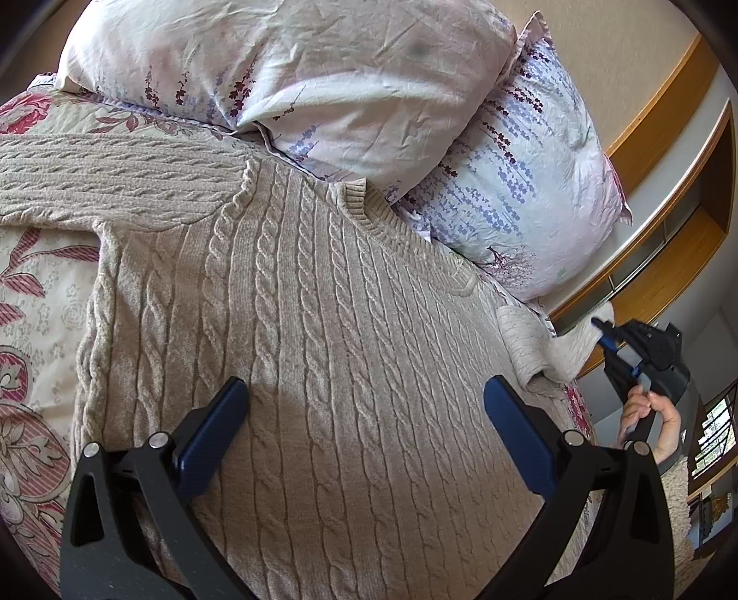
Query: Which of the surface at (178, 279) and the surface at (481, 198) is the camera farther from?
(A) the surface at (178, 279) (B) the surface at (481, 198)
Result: B
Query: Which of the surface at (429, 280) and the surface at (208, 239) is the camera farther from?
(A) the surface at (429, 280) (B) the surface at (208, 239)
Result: A
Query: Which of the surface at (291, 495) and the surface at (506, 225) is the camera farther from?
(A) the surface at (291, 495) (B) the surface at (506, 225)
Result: B
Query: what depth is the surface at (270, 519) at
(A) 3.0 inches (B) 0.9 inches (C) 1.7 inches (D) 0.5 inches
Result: A
